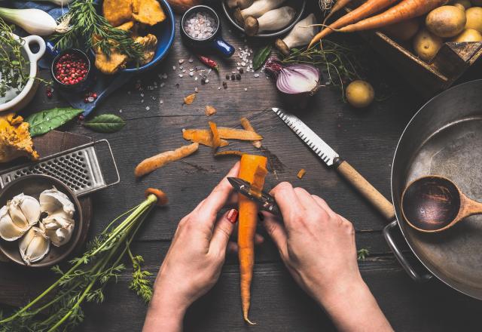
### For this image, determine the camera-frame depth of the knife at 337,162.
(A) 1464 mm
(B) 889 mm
B

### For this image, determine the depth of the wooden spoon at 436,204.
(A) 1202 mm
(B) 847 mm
B

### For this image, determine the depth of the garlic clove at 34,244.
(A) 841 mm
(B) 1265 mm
A

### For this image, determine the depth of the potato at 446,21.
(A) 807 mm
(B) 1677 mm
A

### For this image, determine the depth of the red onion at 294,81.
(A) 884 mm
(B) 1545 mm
A

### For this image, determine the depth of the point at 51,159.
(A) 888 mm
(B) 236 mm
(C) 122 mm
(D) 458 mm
A

